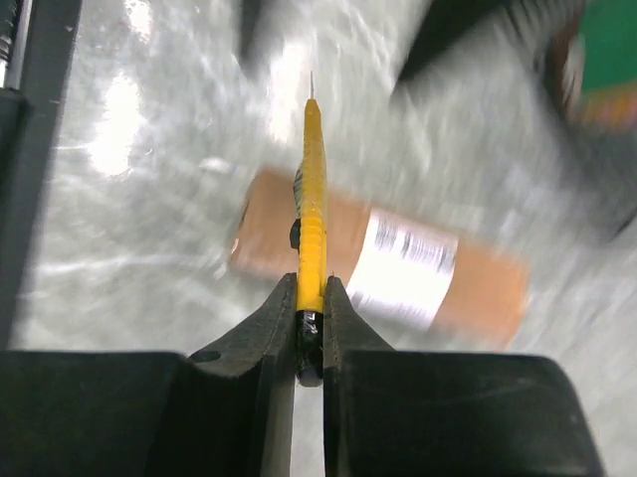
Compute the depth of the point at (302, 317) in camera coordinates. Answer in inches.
I'd say 4.5in.
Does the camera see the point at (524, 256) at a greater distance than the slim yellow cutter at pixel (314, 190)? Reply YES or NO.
YES.
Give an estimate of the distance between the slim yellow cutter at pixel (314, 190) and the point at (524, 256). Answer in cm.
That's roughly 34.2cm.
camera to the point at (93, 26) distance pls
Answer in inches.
Maybe 11.7in.
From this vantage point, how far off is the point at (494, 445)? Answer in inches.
1.2in, roughly.
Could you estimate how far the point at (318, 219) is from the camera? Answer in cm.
Somewhere near 14.6cm.
